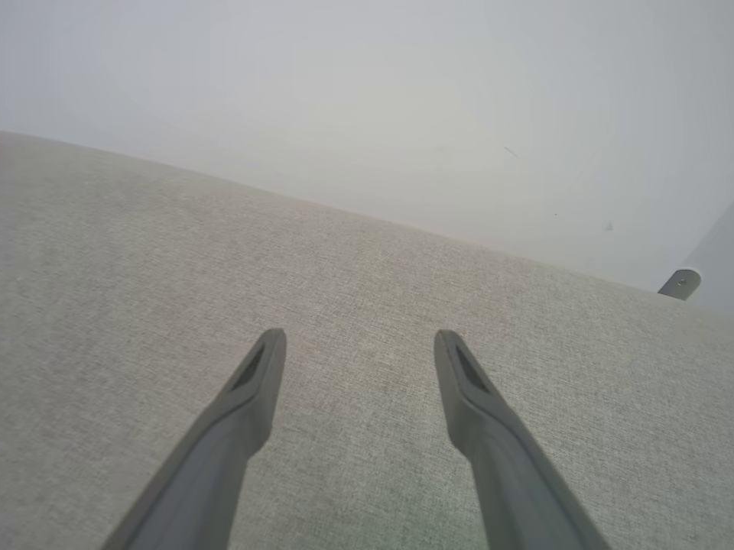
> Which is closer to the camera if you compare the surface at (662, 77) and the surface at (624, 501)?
the surface at (624, 501)
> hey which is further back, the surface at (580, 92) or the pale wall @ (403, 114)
the pale wall @ (403, 114)
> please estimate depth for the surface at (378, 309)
237 millimetres
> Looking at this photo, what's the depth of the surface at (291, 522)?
140 millimetres
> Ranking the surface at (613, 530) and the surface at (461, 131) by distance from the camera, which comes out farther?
the surface at (461, 131)
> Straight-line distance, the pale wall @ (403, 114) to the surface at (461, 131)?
71 millimetres
